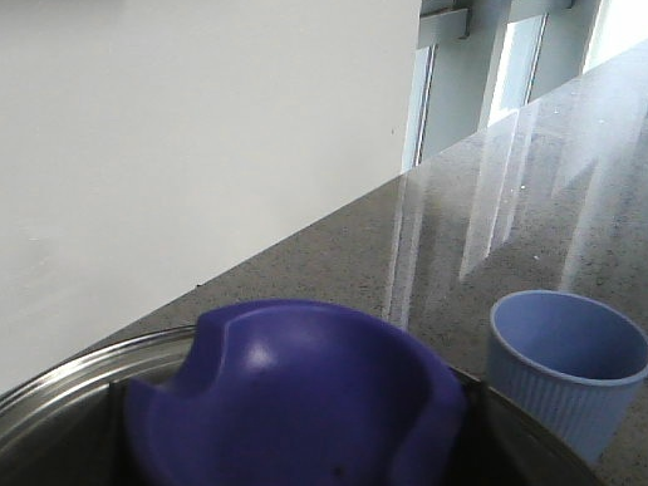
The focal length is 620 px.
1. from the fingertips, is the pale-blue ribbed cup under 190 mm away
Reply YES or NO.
NO
